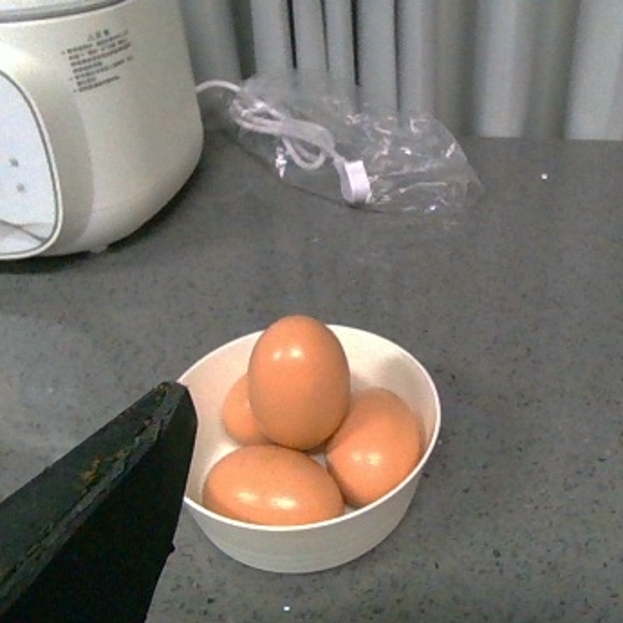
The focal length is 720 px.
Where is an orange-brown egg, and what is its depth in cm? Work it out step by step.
Pixel: (298, 367)
Opposite edges: (298, 316), (298, 448)
Span in pixels = 448 − 316 = 132 px
True span ≈ 5.4 cm
Depth = focal length × true span / span in pixels = 720 × 5.4 / 132 = 29.5 cm
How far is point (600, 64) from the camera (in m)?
0.669
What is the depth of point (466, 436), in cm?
35.7
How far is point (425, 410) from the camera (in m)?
0.320
